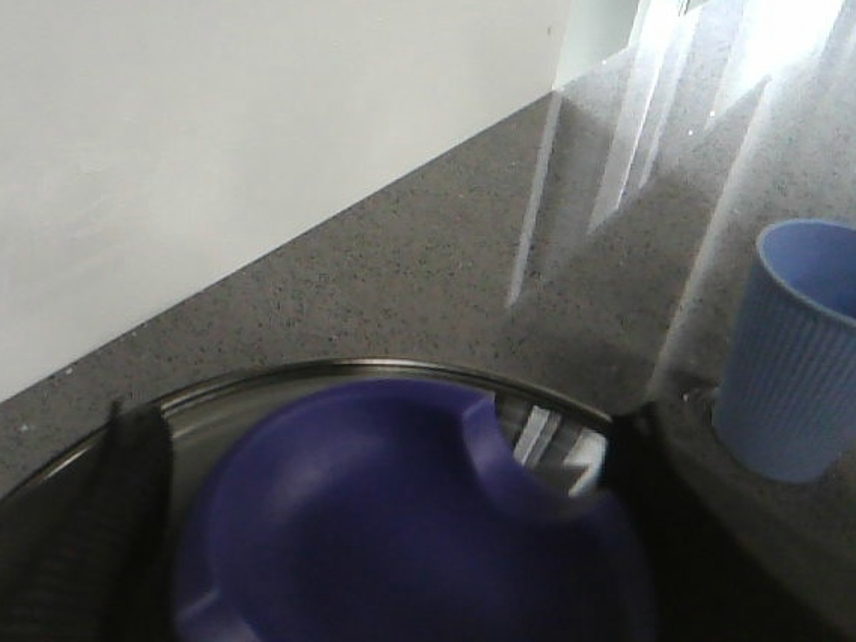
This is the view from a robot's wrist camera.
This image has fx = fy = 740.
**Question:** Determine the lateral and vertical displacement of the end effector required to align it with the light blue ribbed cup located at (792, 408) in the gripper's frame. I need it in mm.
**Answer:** Right by 185 millimetres, then down by 114 millimetres.

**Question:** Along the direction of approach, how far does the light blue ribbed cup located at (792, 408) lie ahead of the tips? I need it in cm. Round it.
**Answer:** 19 centimetres.

